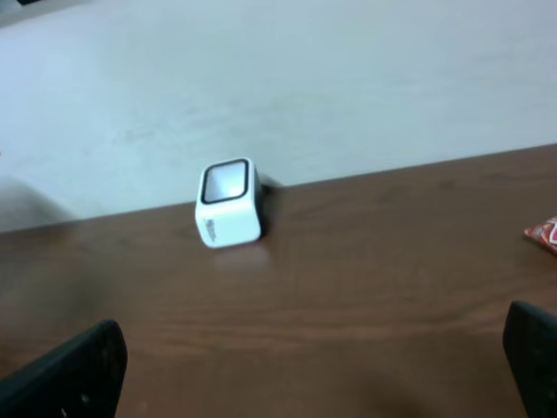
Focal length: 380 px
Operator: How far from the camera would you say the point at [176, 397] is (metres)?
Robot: Approx. 0.35 m.
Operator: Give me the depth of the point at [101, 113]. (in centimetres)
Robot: Approx. 66 cm.
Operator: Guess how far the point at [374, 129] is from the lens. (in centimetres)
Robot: Approx. 59 cm.
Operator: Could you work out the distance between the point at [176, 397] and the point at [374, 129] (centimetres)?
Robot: Approx. 46 cm.
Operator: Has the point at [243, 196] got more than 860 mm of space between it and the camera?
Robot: No.
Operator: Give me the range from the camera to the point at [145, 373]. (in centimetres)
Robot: Approx. 39 cm.
